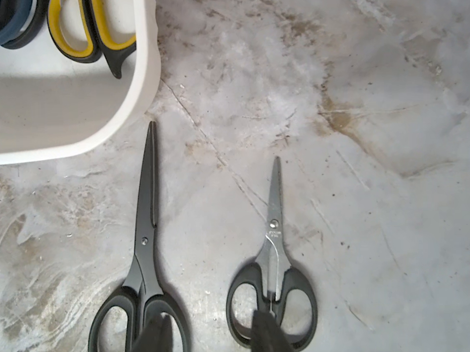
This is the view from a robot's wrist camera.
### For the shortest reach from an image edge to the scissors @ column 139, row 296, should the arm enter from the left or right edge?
Left

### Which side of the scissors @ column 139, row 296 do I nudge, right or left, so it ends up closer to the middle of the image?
Left

